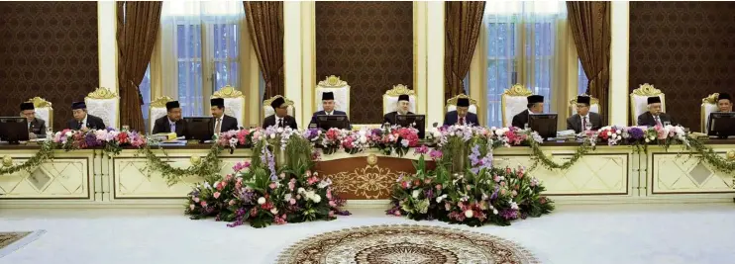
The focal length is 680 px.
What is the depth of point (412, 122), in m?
6.46
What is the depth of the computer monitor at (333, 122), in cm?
646.9
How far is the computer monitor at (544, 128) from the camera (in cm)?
643.8
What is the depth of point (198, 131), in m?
6.48
